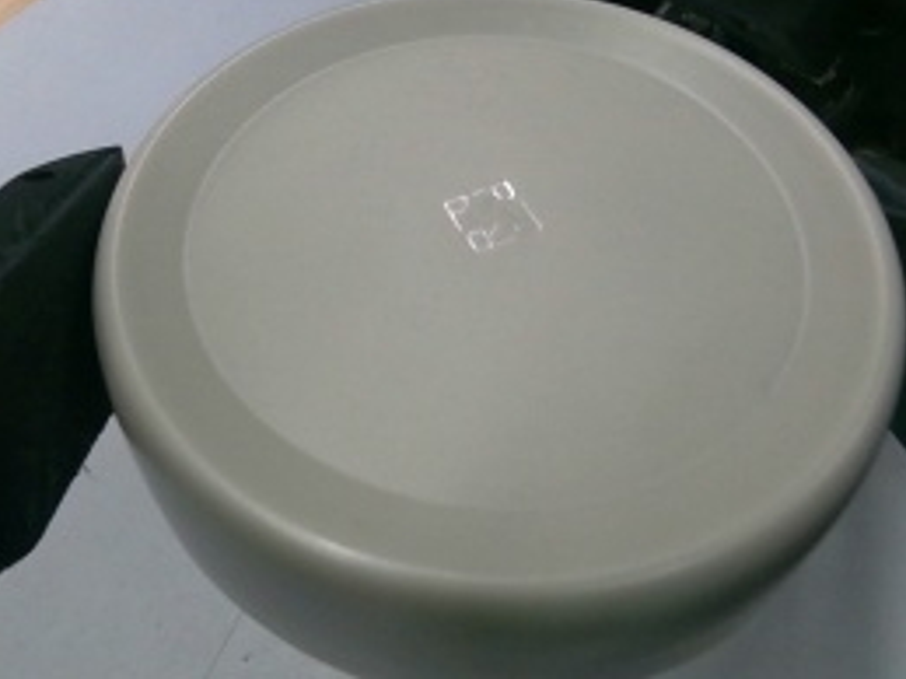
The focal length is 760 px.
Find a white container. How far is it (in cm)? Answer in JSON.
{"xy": [498, 295], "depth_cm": 7.5}
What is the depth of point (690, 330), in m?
0.072
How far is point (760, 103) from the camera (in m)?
0.088
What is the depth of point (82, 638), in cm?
23.0
